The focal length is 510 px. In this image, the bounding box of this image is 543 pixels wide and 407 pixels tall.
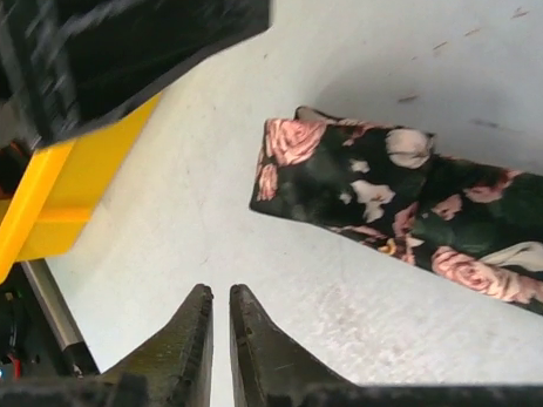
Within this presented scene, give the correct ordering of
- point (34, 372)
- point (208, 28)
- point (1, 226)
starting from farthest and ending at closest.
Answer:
point (34, 372)
point (1, 226)
point (208, 28)

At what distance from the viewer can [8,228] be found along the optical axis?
26.3 centimetres

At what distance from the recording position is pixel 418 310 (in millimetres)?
201

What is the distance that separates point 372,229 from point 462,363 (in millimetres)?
69

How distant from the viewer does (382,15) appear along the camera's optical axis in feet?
0.692

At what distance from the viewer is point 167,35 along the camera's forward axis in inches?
5.06

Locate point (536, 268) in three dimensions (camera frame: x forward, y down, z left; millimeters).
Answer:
(168, 21, -84)

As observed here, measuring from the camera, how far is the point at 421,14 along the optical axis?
202 millimetres

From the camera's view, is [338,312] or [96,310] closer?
[338,312]

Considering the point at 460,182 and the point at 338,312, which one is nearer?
the point at 460,182

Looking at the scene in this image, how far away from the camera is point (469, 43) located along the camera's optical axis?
0.192 meters

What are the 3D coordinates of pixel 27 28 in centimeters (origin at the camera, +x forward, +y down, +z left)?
(9.1, -3.2, 4.5)

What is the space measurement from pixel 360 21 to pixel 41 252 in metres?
0.232

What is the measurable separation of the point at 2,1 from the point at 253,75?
16.7 cm

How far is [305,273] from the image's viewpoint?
0.229 meters

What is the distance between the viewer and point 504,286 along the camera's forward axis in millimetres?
178

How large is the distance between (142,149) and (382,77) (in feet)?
0.473
